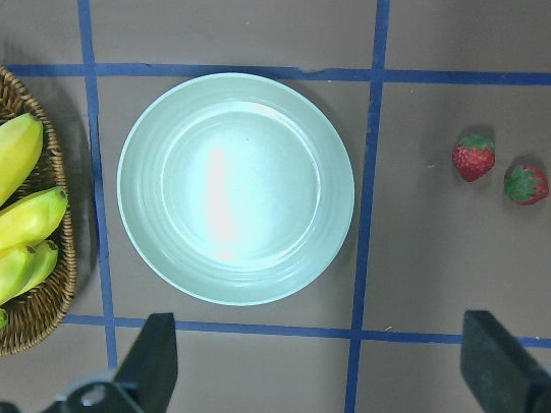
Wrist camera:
Prompt: How much distance separates the camera from the surface at (187, 61), in cm? Roughly is fine.
Response: The camera is separated from the surface at (187, 61) by 39 cm.

Prompt: Of the surface at (285, 395) and the surface at (1, 191), which has the smaller depth?
Response: Of the surface at (285, 395) and the surface at (1, 191), the lower depth value goes to the surface at (1, 191).

Prompt: how far away is the surface at (263, 0) from the camera in this shot
Report lengths in cm. Roughly is fine.
Response: The camera's distance to the surface at (263, 0) comes out to 38 cm.

Prompt: What's the distance between the surface at (495, 86) and the surface at (187, 61), in cm? Roughly is fine.
Response: In the real scene, the surface at (495, 86) and the surface at (187, 61) are separated by 25 cm, point to point.

Prompt: Out of the surface at (495, 86) and the surface at (239, 322), which one is the farther away?
Response: From the camera's viewpoint, the farther of the surface at (495, 86) and the surface at (239, 322) is the surface at (239, 322).

Prompt: Please report the distance between the lens and the surface at (448, 297). Report lengths in cm. Roughly is fine.
Response: The image puts the surface at (448, 297) at a depth of 43 cm.

